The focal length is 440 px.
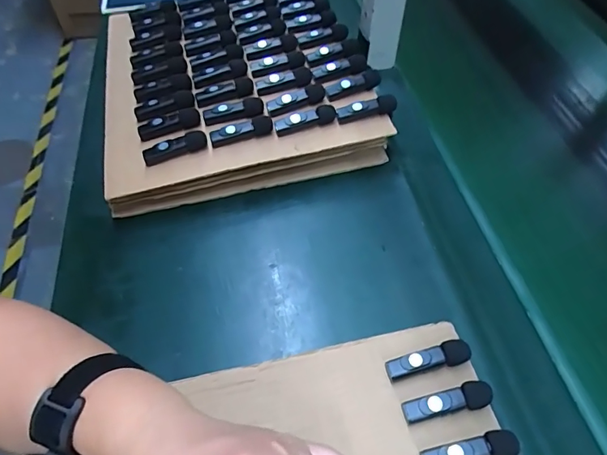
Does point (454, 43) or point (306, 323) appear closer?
point (306, 323)

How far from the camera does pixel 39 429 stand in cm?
26.4

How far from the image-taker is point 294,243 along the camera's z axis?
1.397 feet

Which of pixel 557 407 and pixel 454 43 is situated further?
pixel 454 43

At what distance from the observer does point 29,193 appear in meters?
1.453

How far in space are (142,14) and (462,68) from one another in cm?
46.2

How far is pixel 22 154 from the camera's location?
1.546m

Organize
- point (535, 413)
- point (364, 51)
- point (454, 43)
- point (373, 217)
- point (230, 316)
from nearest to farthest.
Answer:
point (535, 413) → point (230, 316) → point (373, 217) → point (364, 51) → point (454, 43)

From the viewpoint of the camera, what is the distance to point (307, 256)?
417mm

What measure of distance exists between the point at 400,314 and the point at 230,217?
0.198 metres

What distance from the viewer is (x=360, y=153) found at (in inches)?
18.59

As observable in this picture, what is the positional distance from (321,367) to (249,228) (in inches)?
6.41

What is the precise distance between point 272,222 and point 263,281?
70mm

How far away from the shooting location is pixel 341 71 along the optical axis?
49.7 cm

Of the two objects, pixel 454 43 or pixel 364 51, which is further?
pixel 454 43

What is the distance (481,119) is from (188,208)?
0.498 m

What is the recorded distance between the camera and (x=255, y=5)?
1.915 feet

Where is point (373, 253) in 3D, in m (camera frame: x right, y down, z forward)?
(0.066, 0.025, 0.412)

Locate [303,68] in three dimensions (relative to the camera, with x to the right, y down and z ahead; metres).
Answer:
(0.000, -0.183, 0.501)

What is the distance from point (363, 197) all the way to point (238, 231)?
0.439 feet

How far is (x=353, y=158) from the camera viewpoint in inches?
18.63

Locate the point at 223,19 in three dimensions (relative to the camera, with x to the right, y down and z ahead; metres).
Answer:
(-0.105, -0.273, 0.573)

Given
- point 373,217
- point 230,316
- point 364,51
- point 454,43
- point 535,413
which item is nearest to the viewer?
point 535,413
